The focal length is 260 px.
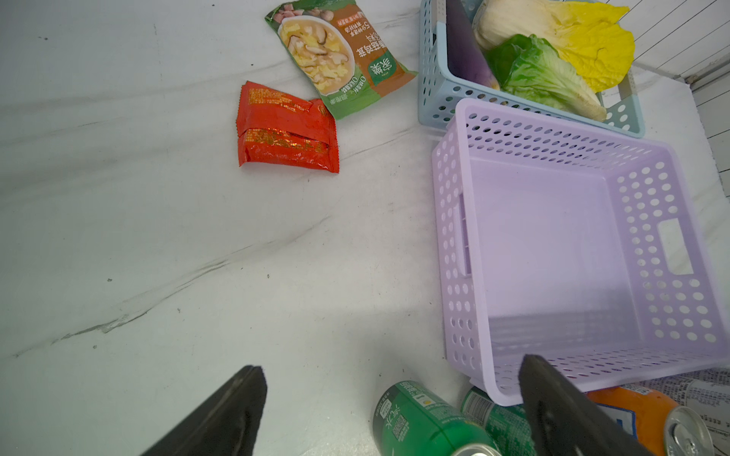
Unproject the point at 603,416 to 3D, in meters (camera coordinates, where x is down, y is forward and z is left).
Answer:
(0.050, 0.072, -0.065)

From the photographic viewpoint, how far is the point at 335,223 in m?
0.27

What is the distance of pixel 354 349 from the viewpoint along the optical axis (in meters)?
0.25

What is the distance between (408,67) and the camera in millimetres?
347

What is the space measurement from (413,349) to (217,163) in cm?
26.1

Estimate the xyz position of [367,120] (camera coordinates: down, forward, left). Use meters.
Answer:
(-0.122, 0.308, 0.009)

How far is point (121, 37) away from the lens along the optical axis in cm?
24.7

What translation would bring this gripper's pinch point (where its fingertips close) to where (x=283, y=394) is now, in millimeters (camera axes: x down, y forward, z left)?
(85, 128, 79)

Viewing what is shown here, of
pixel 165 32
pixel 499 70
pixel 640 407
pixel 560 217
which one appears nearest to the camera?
pixel 640 407

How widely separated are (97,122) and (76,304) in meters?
0.14

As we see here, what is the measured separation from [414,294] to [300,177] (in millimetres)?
169

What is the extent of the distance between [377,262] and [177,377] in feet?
0.63

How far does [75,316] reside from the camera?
0.19 meters

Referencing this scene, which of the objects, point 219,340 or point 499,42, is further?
point 499,42

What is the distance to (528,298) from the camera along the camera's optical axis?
1.050ft

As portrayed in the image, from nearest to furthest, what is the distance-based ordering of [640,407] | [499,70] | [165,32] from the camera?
[640,407] → [165,32] → [499,70]

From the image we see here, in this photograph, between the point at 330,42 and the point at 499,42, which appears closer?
the point at 330,42

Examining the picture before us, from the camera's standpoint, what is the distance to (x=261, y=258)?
0.790 feet

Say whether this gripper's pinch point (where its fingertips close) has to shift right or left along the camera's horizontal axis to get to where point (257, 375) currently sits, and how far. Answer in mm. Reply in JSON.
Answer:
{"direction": "left", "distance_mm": 39}

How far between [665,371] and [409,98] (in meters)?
0.39

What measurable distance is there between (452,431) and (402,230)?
17.6cm

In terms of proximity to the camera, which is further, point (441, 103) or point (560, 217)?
point (560, 217)

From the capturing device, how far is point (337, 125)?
0.29m

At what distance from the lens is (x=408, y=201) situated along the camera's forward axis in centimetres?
30.0

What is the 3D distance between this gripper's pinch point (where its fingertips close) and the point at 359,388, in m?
0.17

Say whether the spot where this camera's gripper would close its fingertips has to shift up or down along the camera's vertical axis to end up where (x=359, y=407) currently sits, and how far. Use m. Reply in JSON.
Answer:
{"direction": "down", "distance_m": 0.106}

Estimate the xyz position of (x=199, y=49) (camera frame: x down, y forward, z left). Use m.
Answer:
(-0.175, 0.267, 0.182)
